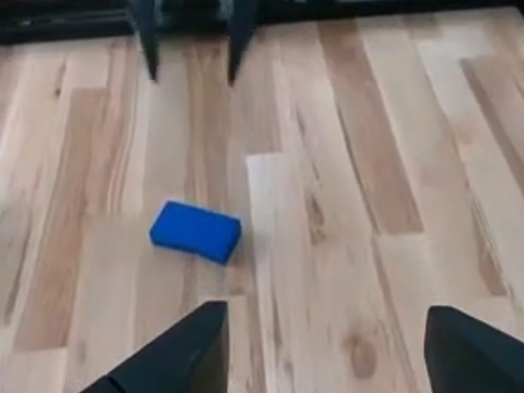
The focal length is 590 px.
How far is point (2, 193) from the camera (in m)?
0.492
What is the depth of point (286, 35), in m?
0.629
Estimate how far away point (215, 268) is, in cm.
43.9
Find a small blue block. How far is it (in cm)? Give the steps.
Pixel: (201, 231)
Edge pixels: (156, 220), (237, 243)
Size in the image = √((237 - 156)² + (243 - 220)²) = 84 px
Physical size ≈ 6.5 cm
Depth = focal length × physical size / size in the image = 590 × 6.5 / 84 = 45.7 cm
